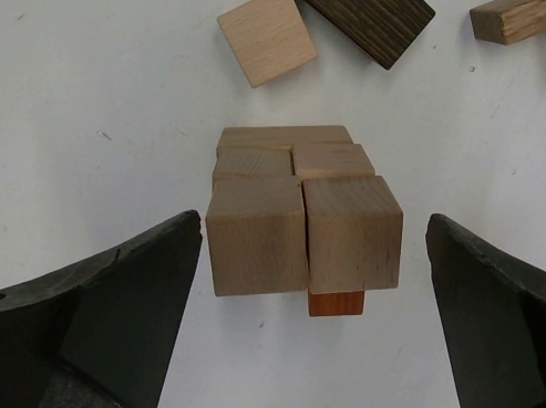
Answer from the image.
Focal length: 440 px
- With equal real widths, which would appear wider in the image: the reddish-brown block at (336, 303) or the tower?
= the tower
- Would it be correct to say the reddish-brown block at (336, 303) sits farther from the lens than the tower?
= yes
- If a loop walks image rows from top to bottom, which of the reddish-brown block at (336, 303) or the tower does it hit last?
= the reddish-brown block
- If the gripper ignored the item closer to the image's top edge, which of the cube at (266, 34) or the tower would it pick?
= the tower
